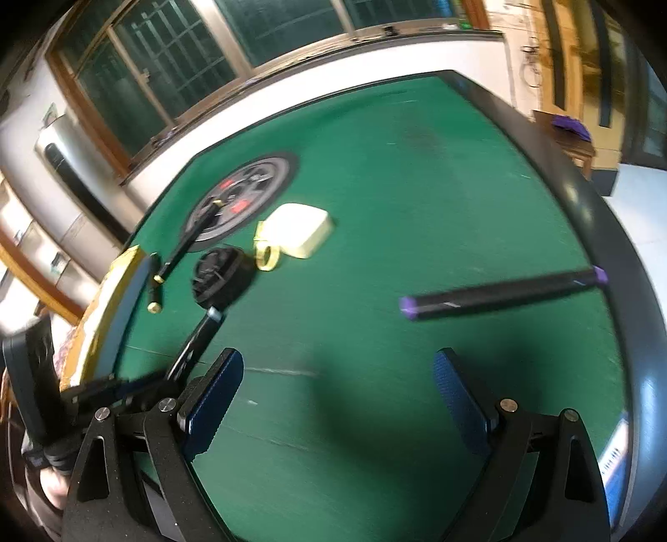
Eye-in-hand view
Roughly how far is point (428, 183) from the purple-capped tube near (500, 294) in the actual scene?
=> 13.8 centimetres
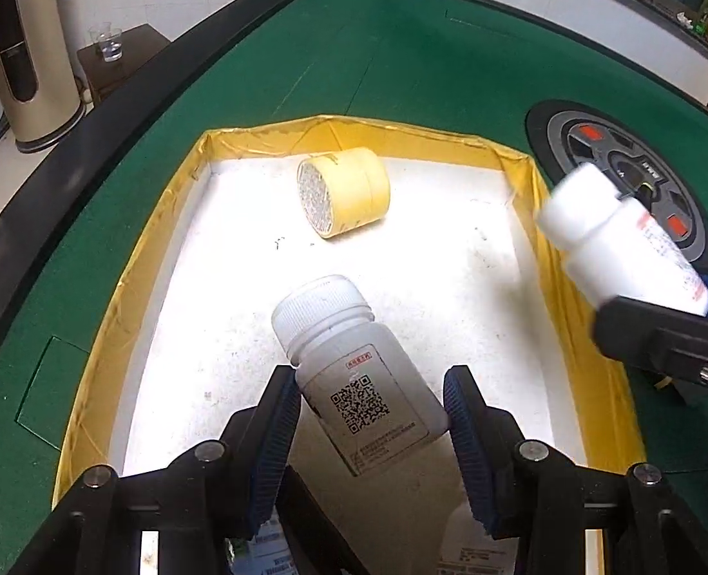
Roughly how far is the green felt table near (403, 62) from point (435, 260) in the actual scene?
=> 23.2 centimetres
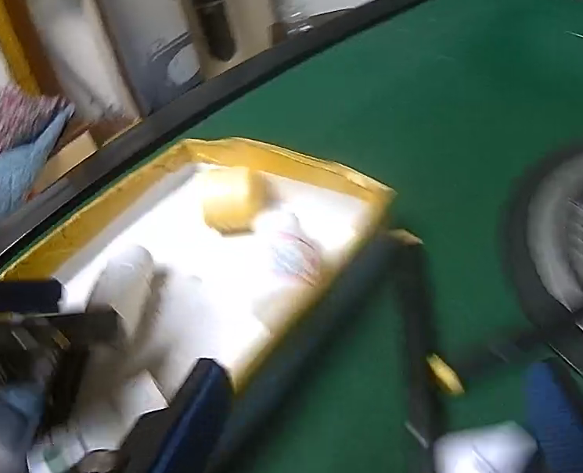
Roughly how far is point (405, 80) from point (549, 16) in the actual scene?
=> 24.3 centimetres
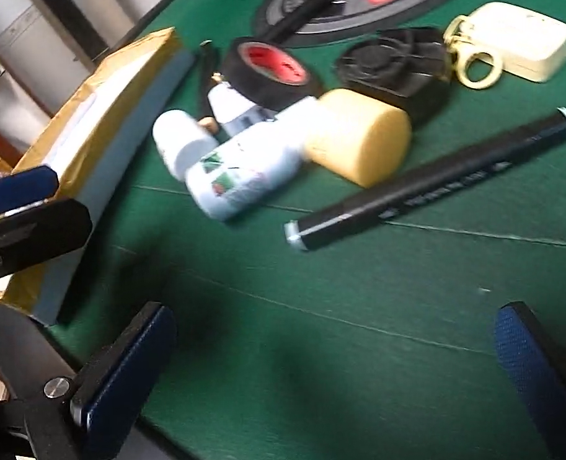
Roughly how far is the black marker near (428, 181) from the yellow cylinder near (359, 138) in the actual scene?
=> 3.4 centimetres
